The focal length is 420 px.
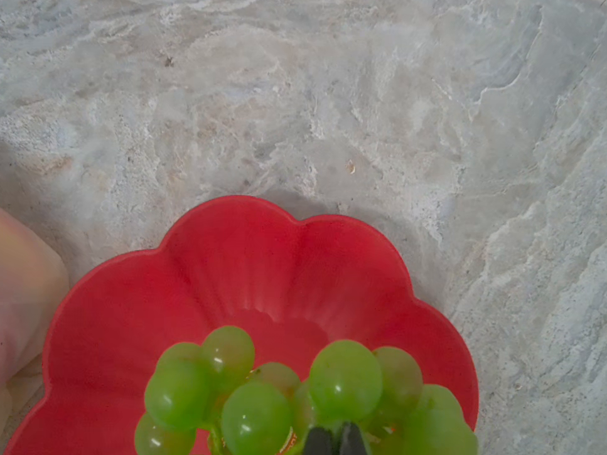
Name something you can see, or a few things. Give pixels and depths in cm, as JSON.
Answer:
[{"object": "red flower-shaped plate", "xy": [263, 262], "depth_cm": 29.5}]

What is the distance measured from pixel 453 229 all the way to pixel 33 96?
0.35 meters

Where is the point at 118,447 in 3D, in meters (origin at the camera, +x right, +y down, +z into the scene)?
(-0.106, 0.118, 0.259)

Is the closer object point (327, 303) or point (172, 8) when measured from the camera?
point (327, 303)

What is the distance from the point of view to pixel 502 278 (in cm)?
33.9

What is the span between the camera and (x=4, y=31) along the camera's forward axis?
1.170 feet

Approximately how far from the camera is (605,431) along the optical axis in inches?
12.17

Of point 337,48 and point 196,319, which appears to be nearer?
point 196,319

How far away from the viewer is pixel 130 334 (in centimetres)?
27.3

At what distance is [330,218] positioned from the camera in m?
0.28

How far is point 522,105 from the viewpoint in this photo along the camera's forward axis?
40.2cm

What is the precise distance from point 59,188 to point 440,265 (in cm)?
29.3

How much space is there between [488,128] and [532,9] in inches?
6.92

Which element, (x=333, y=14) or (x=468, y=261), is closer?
(x=468, y=261)

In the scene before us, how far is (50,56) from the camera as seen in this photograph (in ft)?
1.16

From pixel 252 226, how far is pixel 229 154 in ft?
0.28

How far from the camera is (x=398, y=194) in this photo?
35.2 centimetres

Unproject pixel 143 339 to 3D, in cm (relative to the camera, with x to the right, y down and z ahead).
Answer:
(-10.0, 6.5, 27.7)
